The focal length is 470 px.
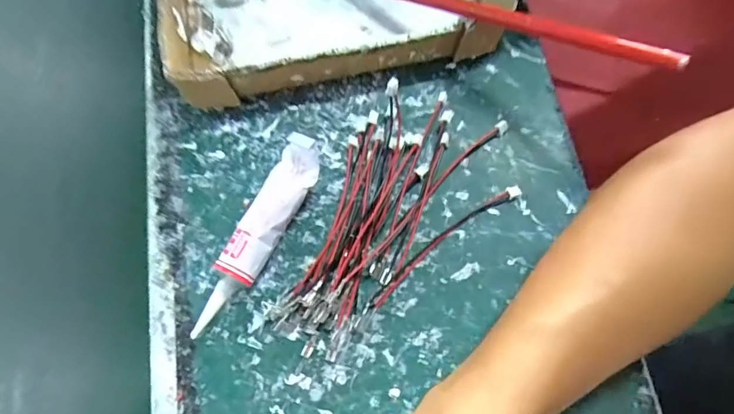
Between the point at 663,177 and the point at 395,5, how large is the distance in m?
0.205

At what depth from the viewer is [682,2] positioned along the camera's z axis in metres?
0.800

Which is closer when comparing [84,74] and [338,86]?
[338,86]

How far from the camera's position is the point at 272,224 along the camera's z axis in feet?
0.933

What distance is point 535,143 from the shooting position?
1.028ft

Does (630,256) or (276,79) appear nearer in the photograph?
(630,256)

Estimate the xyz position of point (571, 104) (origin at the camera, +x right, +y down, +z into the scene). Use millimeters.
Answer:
(352, -176, 810)

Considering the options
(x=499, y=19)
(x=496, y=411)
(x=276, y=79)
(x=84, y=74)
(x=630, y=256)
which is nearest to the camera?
(x=496, y=411)

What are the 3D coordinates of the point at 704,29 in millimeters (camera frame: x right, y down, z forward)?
(619, -324, 860)

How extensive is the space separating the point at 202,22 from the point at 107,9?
27.3 centimetres

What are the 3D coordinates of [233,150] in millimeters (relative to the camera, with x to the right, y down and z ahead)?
(-92, -39, 323)

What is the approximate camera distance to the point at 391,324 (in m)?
0.282

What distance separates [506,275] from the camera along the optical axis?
0.944 feet

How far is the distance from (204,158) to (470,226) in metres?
0.185

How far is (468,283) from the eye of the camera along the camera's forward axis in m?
0.287

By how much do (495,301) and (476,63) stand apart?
0.166 meters

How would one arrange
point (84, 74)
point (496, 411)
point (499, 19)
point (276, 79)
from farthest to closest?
point (84, 74) → point (276, 79) → point (499, 19) → point (496, 411)

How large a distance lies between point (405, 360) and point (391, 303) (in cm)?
3.4

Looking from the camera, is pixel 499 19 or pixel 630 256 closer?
pixel 630 256

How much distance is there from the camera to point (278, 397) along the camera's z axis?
0.894 feet

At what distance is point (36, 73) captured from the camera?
57.5 centimetres

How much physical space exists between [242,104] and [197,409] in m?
0.200

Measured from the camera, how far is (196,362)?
0.928 feet
